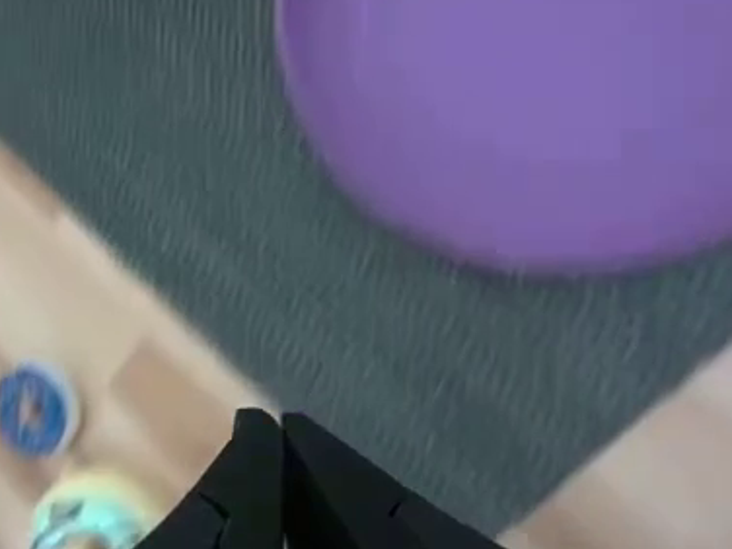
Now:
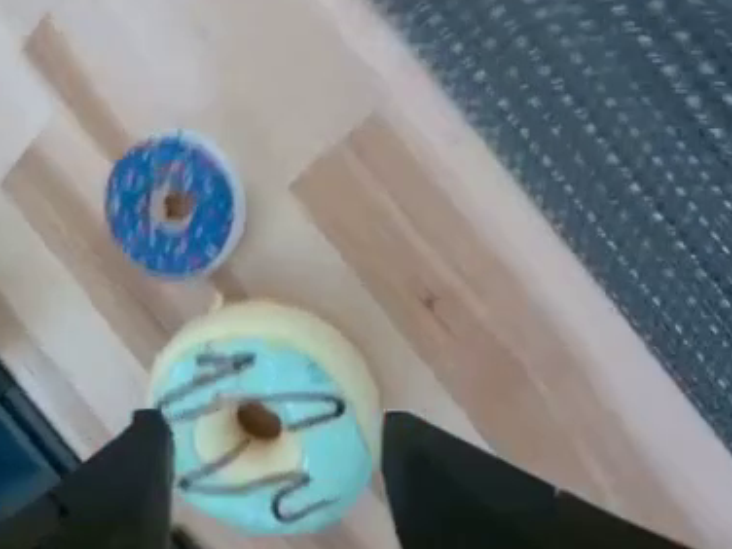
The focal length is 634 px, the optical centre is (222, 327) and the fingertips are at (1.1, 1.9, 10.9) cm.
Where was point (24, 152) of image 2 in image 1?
out of view
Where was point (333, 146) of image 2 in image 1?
[125, 362]
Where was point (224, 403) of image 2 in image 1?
[74, 537]
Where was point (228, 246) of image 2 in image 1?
[68, 431]
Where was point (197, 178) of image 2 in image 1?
[41, 393]
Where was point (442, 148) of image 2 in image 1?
[181, 356]
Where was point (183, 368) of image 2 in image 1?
[45, 519]
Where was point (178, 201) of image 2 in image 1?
[35, 406]
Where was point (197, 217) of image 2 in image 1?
[44, 416]
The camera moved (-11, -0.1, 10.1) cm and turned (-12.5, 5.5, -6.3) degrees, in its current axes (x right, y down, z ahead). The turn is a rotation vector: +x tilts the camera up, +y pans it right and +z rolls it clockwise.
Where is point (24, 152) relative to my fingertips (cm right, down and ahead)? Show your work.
Same point in image 1: out of view, so can't triangulate
Depth by eye ≈ 23.1 cm
Right of the camera = (x - centre x) · depth / focal length = (24 - 222) · 23.1 / 634 = -7.2 cm
Down from the camera = (y - centre y) · depth / focal length = (152 - 327) · 23.1 / 634 = -6.4 cm
Offset = (right, down, depth) - fingertips = (-7.2, -6.4, 23.1) - (1.1, 1.9, 10.9) = (-8.3, -8.3, 12.2) cm
If I closed now, would that point be between the fingertips? no
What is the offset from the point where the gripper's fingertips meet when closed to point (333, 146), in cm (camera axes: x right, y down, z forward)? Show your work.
Same point in image 1: (125, 362)
Lens distortion: small
With the camera's turn undone = (125, 362) rotated by (12.5, -5.5, 6.3) degrees = (64, 207)
Shift in x = 64 - 333 = -269 px
Pixels from centre = 64 - 222 = -158 px
Depth = (focal length · move right - pixels from centre · move ahead) / shift = (634 · (-11) - (-158) · 10.1) / (-269) = (-6974 - (-1595.8)) / (-269) = -5378.2 / (-269) = 20.0 cm
Right of the camera = (x - centre x) · depth / focal length = (333 - 222) · 20.0 / 634 = 3.5 cm
Down from the camera = (y - centre y) · depth / focal length = (146 - 327) · 20.0 / 634 = -5.7 cm
Offset = (right, down, depth) - fingertips = (3.5, -5.7, 20.0) - (1.1, 1.9, 10.9) = (2.4, -7.6, 9.1) cm
If I closed now, would that point be between the fingertips? no
